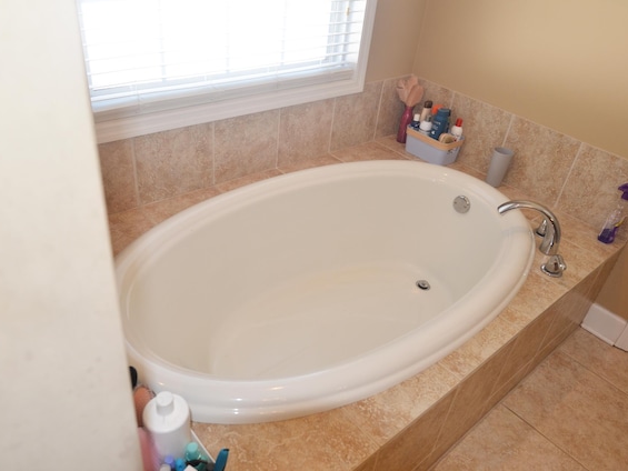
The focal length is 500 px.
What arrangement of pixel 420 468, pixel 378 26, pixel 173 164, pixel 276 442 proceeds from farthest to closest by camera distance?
pixel 378 26 → pixel 173 164 → pixel 420 468 → pixel 276 442

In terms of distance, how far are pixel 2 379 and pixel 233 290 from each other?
1379 mm

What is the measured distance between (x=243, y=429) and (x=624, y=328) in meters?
1.69

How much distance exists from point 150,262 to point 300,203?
25.4 inches

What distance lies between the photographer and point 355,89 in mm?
2074

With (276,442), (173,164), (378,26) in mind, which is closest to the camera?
(276,442)

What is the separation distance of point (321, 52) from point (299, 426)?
1.41 meters

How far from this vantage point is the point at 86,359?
473 millimetres

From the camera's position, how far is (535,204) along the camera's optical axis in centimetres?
162

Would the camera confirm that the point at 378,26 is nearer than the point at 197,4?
No

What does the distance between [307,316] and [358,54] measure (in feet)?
3.47

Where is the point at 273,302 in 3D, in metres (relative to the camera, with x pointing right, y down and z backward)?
(-0.15, 0.25, -1.91)

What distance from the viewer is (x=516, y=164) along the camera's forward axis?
6.85ft

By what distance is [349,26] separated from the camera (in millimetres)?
1965

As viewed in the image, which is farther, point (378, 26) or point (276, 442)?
point (378, 26)

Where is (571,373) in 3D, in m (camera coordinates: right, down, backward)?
(0.99, 0.53, -1.91)

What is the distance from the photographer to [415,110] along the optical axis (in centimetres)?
235

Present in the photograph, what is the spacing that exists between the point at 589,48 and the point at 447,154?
0.65 metres

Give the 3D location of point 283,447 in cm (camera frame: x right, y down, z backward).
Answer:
(-6, 43, -103)

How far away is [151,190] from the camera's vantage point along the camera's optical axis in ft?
5.51

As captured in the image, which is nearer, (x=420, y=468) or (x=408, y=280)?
(x=420, y=468)

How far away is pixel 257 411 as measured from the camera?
3.50 ft

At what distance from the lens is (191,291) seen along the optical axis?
5.33 feet
